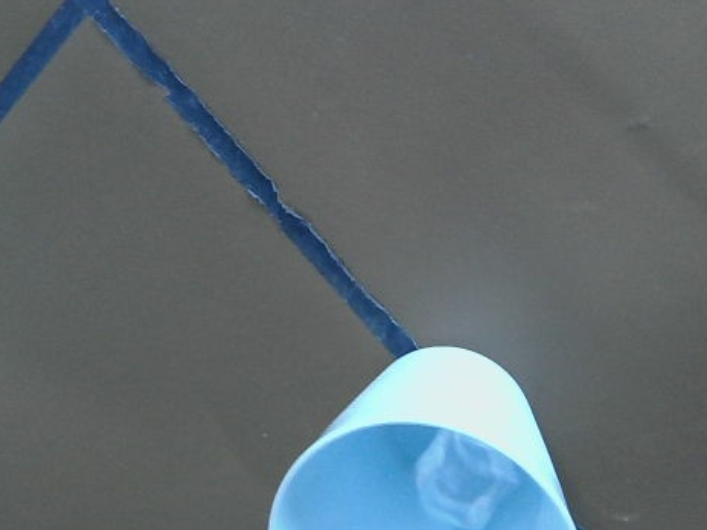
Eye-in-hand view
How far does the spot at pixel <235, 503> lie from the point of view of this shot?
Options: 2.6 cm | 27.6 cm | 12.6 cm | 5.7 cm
27.6 cm
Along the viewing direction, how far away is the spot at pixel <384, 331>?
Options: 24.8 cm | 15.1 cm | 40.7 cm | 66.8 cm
24.8 cm
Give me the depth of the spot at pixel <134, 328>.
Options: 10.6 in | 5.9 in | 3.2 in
10.6 in
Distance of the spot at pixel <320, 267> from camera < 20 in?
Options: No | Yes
Yes
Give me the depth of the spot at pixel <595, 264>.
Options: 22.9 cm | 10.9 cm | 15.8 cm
22.9 cm
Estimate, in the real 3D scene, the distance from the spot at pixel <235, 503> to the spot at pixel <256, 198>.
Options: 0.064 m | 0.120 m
0.120 m
